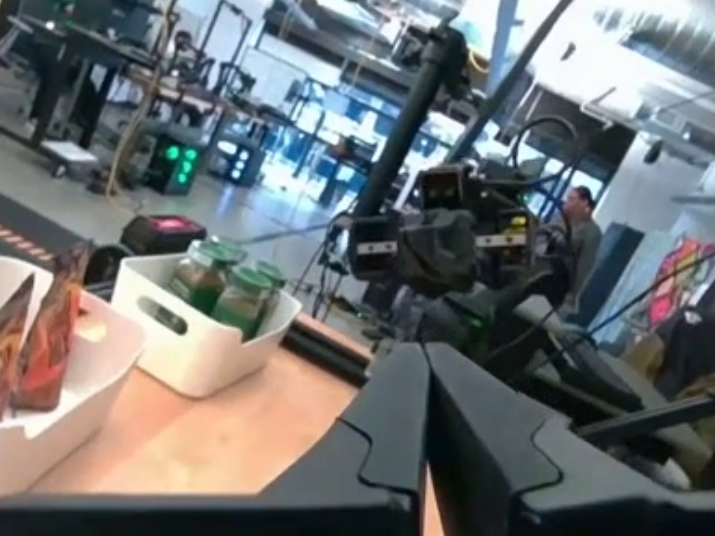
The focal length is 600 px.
Relative to pixel <463, 501>, how far back does pixel <121, 217> sit?
(a) 3741 millimetres (b) 6268 millimetres
=> a
Relative to pixel <58, 399>, how far back does pixel <21, 36> sit?
(a) 34337 millimetres (b) 4113 millimetres (c) 16927 millimetres (d) 8344 millimetres
=> b
Relative to pixel <277, 414>, how far back does pixel <101, 227> sit?
(a) 2886 millimetres (b) 5064 millimetres (c) 1644 millimetres
=> a
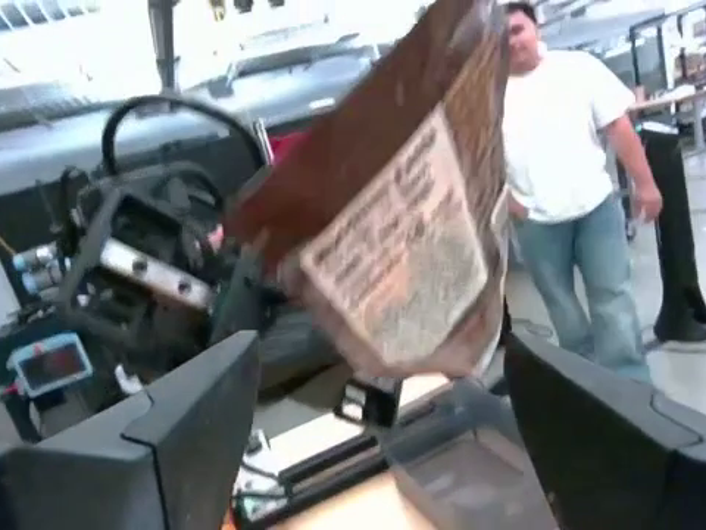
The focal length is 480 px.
Relative to pixel <466, 128>, how far back does pixel <274, 103> sit?
(a) 4788 millimetres (b) 7198 millimetres
=> a
Relative to pixel <315, 193>, how far back does pixel <655, 331> sit?
(a) 1203 millimetres (b) 337 millimetres (c) 2273 millimetres (d) 636 millimetres
=> c
